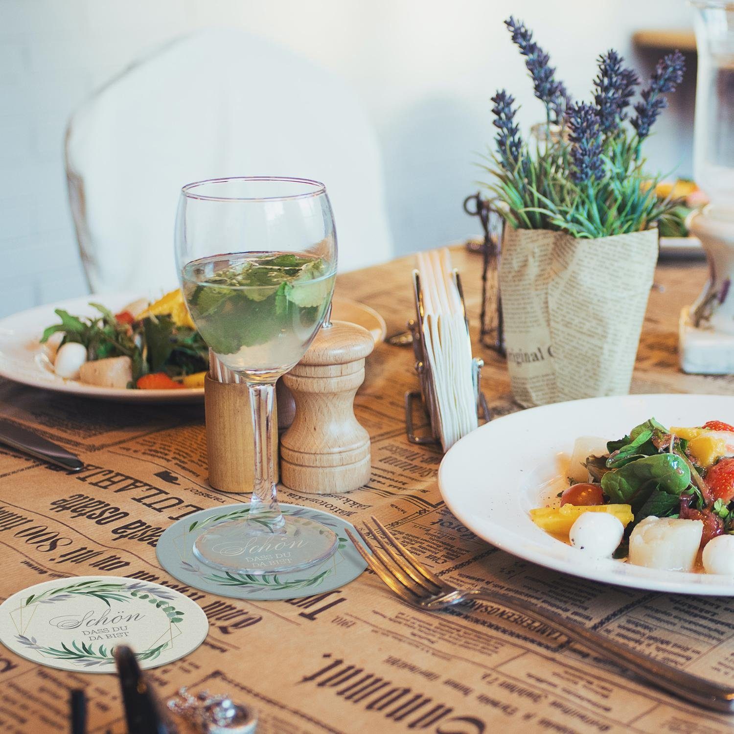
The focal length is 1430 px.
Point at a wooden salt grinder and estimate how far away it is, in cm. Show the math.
Position in the image: (327, 415)
Edges: (318, 494), (337, 321)
Span in the image = √((337 - 318)² + (494 - 321)²) = 174 px
True span ≈ 9.5 cm
Depth = focal length × true span / span in the image = 1430 × 9.5 / 174 = 78.1 cm
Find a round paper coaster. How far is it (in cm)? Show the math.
Position in the image: (264, 583)
Edges: (155, 552), (365, 565)
Span in the image = √((365 - 155)² + (565 - 552)²) = 210 px
True span ≈ 10.2 cm
Depth = focal length × true span / span in the image = 1430 × 10.2 / 210 = 69.5 cm
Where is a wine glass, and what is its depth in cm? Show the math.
Position in the image: (258, 332)
Edges: (255, 180), (266, 570)
Span in the image = √((266 - 255)² + (570 - 180)²) = 390 px
True span ≈ 18.5 cm
Depth = focal length × true span / span in the image = 1430 × 18.5 / 390 = 67.8 cm
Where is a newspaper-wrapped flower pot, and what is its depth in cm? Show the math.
Position in the image: (573, 312)
Edges: (547, 403), (594, 240)
Span in the image = √((594 - 547)² + (403 - 240)²) = 170 px
True span ≈ 10.6 cm
Depth = focal length × true span / span in the image = 1430 × 10.6 / 170 = 89.2 cm
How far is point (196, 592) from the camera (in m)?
0.671
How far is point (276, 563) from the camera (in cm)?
69.0
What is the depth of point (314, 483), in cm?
77.9
